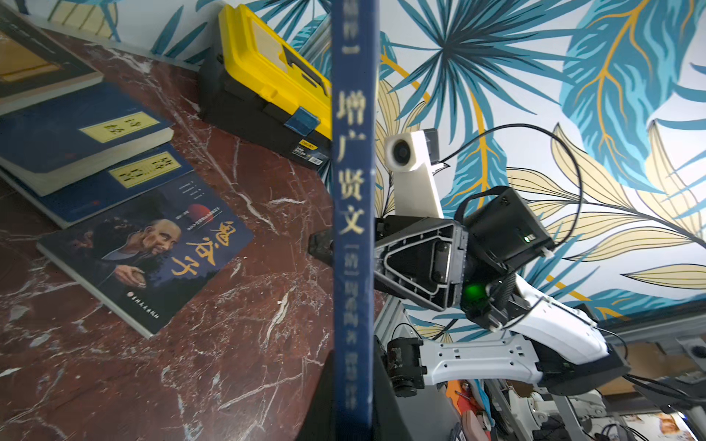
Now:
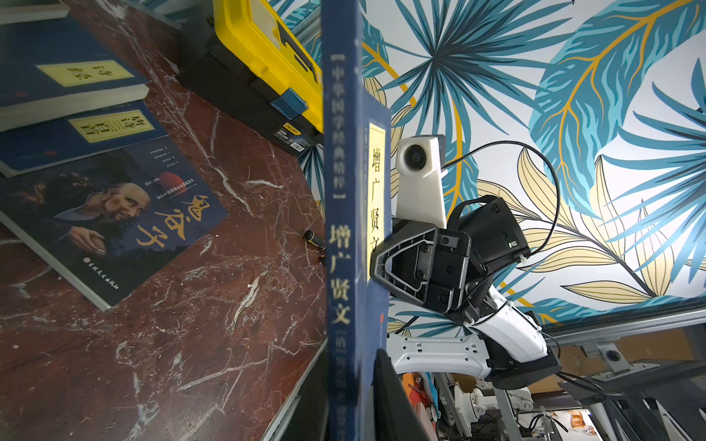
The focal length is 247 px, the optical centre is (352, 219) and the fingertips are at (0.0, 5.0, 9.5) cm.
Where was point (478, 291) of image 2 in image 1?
[501, 292]
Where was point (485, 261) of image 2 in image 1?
[503, 259]
